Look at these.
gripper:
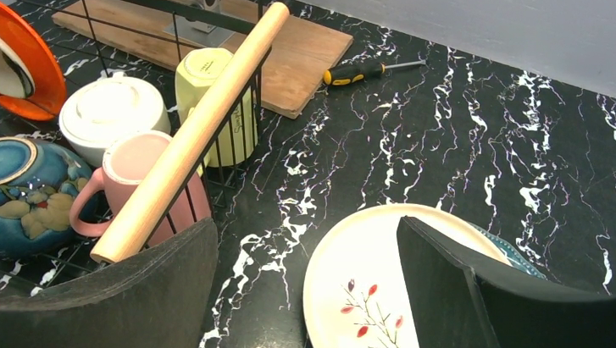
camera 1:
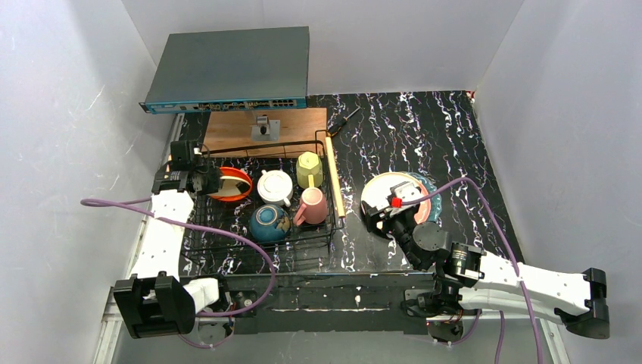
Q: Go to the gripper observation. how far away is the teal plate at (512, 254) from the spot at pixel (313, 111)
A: 30.7 cm
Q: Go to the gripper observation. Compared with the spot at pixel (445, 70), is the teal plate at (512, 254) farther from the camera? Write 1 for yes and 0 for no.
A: 0
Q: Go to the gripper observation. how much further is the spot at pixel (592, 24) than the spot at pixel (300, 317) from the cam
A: 20.6 cm
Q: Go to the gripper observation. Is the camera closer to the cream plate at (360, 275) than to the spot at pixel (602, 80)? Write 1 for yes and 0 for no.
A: 1
